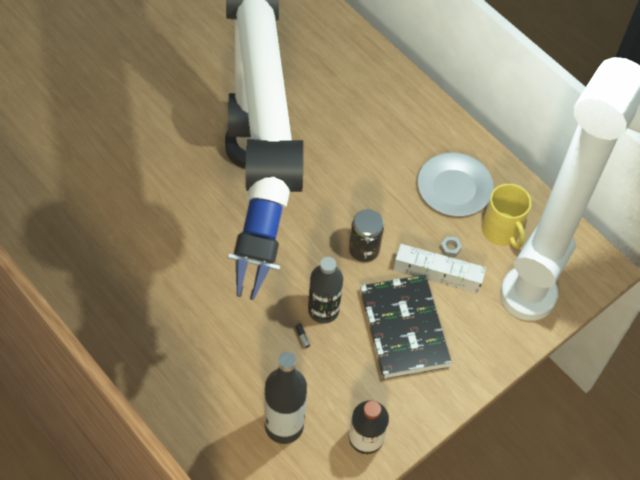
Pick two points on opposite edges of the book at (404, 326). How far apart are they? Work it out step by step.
Real span ≈ 14.1 cm
Opposite edges: (371, 335), (438, 318)
Span in pixels = sqrt((438 - 371)^2 + (335 - 318)^2) = 69 px
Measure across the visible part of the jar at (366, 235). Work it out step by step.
Real span ≈ 6.3 cm
Opposite edges: (350, 233), (381, 237)
Span in pixels = sqrt((381 - 350)^2 + (237 - 233)^2) = 31 px
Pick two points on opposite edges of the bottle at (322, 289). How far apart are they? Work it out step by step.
Real span ≈ 6.2 cm
Opposite edges: (309, 288), (341, 291)
Span in pixels = sqrt((341 - 309)^2 + (291 - 288)^2) = 32 px
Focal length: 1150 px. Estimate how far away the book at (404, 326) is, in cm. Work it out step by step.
Distance = focal length * real span / span in pixels = 1150 * 14.1 / 69 = 235.0 cm
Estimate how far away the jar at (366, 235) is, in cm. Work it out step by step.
Distance = focal length * real span / span in pixels = 1150 * 6.3 / 31 = 233.7 cm
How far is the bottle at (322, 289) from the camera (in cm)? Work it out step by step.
Distance = focal length * real span / span in pixels = 1150 * 6.2 / 32 = 222.8 cm
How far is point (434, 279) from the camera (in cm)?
237.0
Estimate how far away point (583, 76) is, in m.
3.592
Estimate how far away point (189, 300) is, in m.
2.332
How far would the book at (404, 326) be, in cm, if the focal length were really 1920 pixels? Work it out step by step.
Distance = focal length * real span / span in pixels = 1920 * 14.1 / 69 = 392.3 cm
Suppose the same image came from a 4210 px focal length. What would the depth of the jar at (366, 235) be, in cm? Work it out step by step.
Distance = focal length * real span / span in pixels = 4210 * 6.3 / 31 = 855.6 cm
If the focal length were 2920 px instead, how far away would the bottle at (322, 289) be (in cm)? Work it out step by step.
Distance = focal length * real span / span in pixels = 2920 * 6.2 / 32 = 565.8 cm
